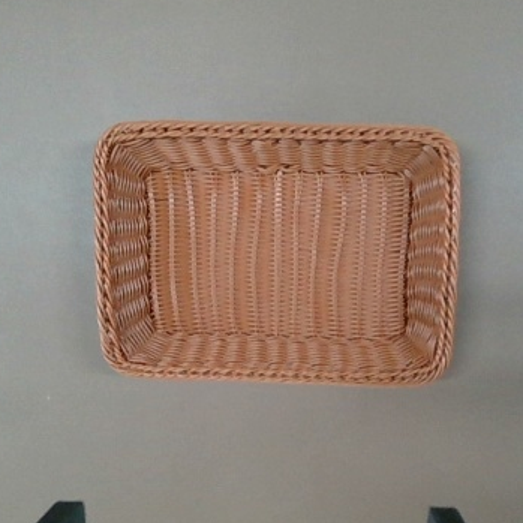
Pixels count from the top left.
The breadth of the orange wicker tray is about 243 millimetres.
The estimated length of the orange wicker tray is 344 millimetres.
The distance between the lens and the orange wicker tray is 608 millimetres.
